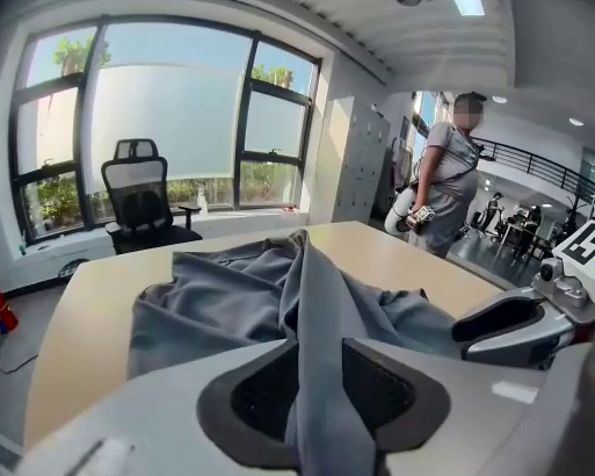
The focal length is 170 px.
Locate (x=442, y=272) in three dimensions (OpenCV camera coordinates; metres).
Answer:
(0.435, 0.097, 0.417)

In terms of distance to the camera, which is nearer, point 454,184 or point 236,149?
point 454,184

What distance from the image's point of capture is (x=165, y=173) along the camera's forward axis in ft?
3.86

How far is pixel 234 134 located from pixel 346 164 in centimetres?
125.1

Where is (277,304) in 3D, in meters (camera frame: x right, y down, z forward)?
(-0.029, 0.093, 0.235)

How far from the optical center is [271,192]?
2289 mm

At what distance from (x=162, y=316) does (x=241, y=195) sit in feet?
6.72

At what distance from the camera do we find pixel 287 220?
204.3 cm

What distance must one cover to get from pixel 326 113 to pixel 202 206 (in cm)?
175.3

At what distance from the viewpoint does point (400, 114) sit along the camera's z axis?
261.5 centimetres

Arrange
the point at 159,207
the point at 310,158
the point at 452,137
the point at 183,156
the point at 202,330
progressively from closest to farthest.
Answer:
the point at 202,330, the point at 452,137, the point at 159,207, the point at 183,156, the point at 310,158

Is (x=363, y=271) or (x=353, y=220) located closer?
(x=363, y=271)

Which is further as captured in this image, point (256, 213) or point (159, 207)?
point (256, 213)

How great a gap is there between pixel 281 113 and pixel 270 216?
127.1 centimetres

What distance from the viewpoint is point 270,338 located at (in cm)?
18.9

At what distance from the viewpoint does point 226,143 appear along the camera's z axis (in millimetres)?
1750

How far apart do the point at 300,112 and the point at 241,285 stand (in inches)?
96.36

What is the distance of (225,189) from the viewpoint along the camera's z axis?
195.7 centimetres

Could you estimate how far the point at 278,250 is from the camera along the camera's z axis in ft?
1.16

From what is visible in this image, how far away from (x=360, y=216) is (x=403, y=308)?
220.8 cm

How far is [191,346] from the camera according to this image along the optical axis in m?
0.15

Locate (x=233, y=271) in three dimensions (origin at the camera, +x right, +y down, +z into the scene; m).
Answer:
(-0.106, 0.053, 0.280)

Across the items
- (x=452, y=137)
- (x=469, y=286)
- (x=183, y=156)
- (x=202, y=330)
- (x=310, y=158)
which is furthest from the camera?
(x=310, y=158)
